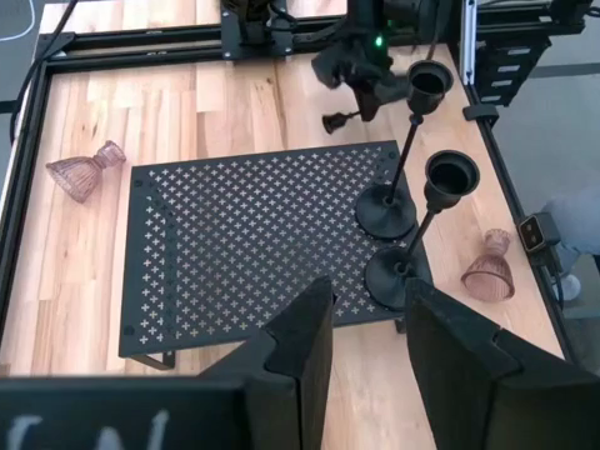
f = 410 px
The depth of the point at 254,53 is 735 millimeters.
From the lens, the point at 79,325 is about 550 millimeters away.
In this image, the depth of the point at 36,195 is roughly 637 millimeters.
In camera coordinates, the point at 189,209 has a depth of 467 millimeters.
From the camera, the point at 589,329 is more distant than the point at 434,66 by 998 millimeters.
The point at 94,289 appears at a camera distance of 570 millimeters.
A straight line from the point at 434,66 to the point at 36,195 would be 627 millimeters long.
